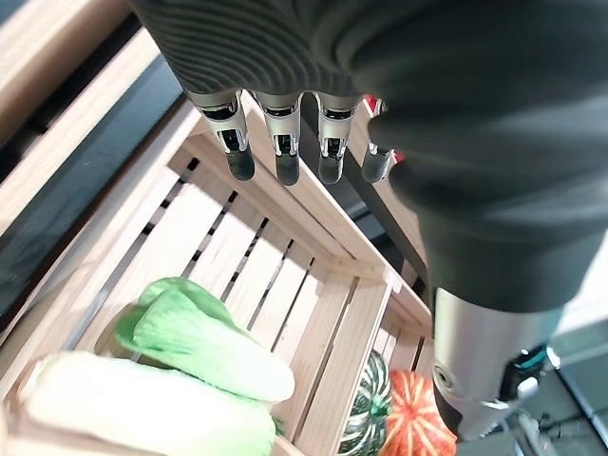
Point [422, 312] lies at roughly 28.6 in from the camera.
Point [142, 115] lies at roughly 9.6 in from the camera.
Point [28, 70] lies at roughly 6.5 in from the camera.
